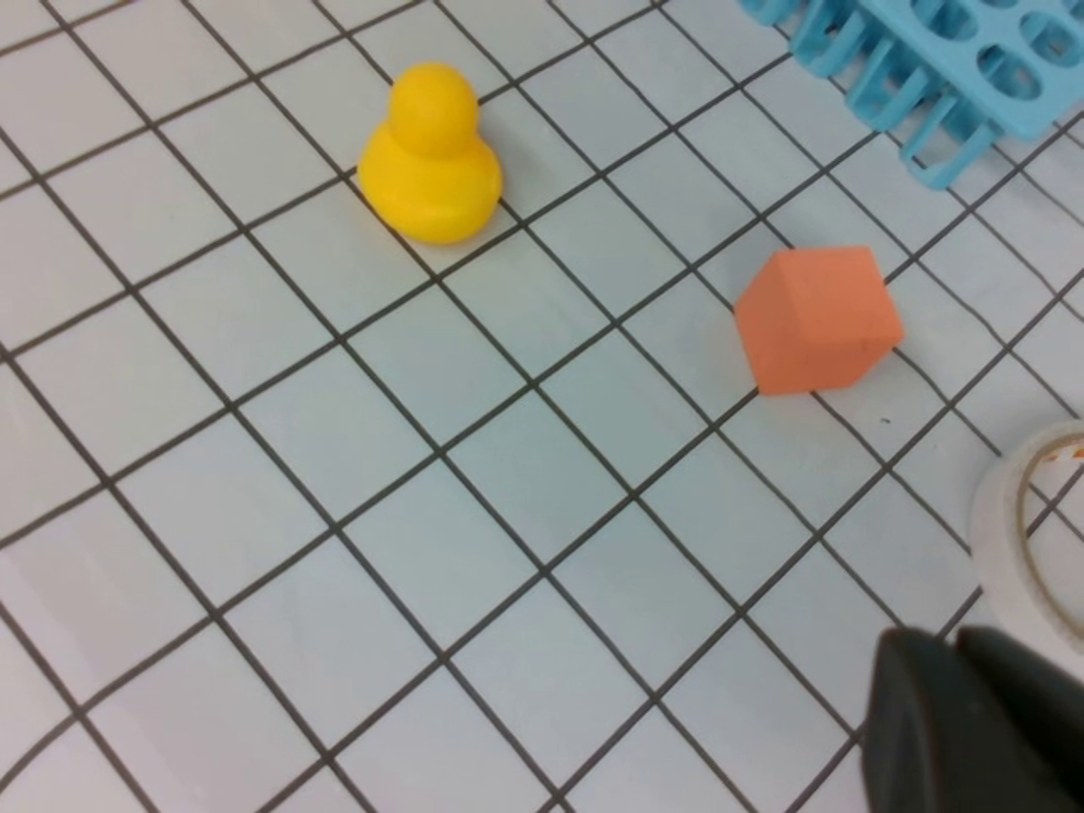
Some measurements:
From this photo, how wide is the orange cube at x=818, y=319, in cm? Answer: 5.1 cm
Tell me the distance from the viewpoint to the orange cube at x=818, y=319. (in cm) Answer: 33.1 cm
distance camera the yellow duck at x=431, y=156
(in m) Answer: 0.336 m
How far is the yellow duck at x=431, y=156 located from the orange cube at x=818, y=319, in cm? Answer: 13.7 cm
